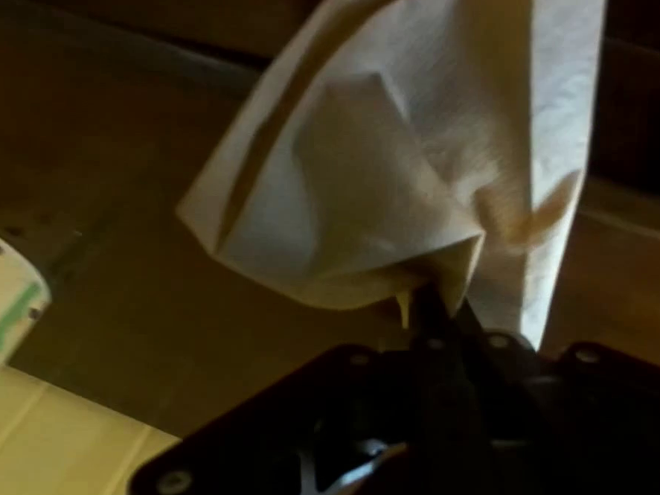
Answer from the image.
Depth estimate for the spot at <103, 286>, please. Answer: 26 centimetres
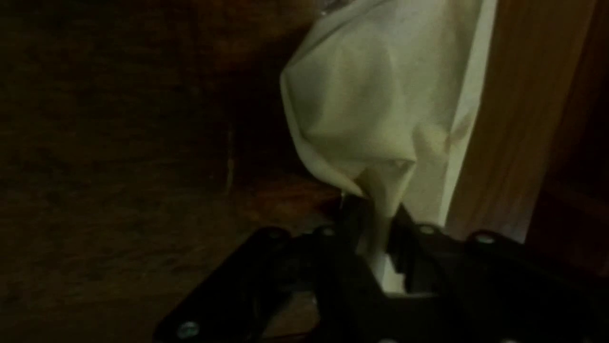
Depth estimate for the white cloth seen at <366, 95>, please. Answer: 15 centimetres
